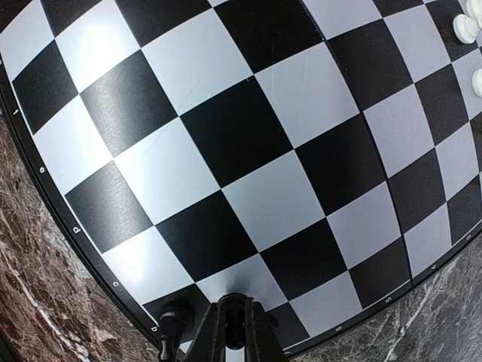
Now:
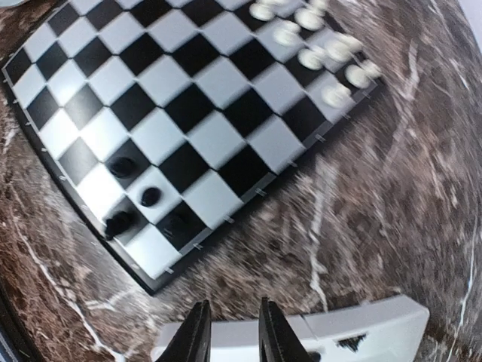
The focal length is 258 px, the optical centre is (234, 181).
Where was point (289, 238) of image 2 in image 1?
[380, 333]
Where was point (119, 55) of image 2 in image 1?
[223, 10]
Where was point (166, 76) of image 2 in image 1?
[319, 88]
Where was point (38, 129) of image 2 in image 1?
[32, 127]
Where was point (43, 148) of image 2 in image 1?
[41, 167]
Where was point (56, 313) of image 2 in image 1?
[59, 357]
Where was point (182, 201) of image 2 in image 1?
[288, 306]
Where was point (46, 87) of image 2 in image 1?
[55, 44]
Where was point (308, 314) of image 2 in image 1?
out of view
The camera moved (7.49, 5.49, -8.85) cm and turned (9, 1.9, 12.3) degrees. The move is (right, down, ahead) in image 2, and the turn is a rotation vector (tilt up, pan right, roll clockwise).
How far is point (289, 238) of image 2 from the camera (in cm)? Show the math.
In image 1: (380, 333)
Lens distortion: too large to triangulate
Depth ≈ 21.7 cm
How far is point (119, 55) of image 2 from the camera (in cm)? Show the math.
In image 1: (223, 10)
Lens distortion: too large to triangulate
Depth ≈ 18.0 cm
